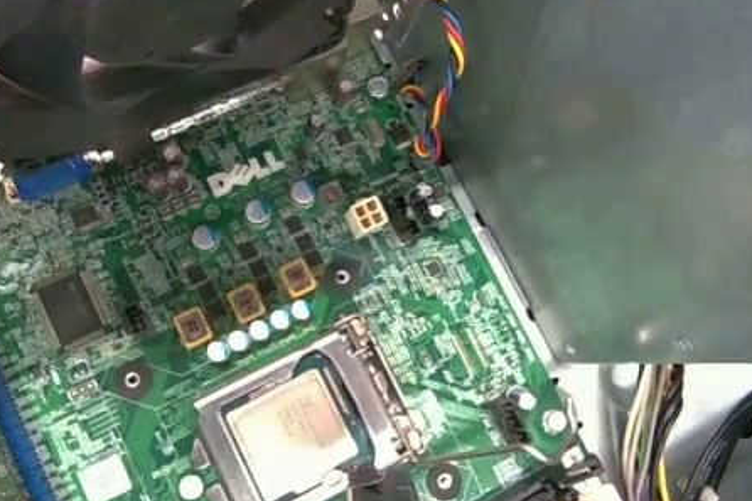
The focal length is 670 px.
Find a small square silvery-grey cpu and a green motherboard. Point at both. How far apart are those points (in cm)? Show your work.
Small square silvery-grey cpu: at (285, 429), depth ≈ 20.9 cm
Green motherboard: at (140, 323), depth ≈ 21.0 cm
Gap across the image ≈ 5.7 cm
Depth gap = 21.0 - 20.9 = 0.1 cm
Straight-line distance = √(gap across the image² + depth gap²) = √(5.7² + 0.1²) = 5.7 cm
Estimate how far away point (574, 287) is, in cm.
21.0
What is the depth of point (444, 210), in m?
0.23
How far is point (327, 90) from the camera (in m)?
0.24
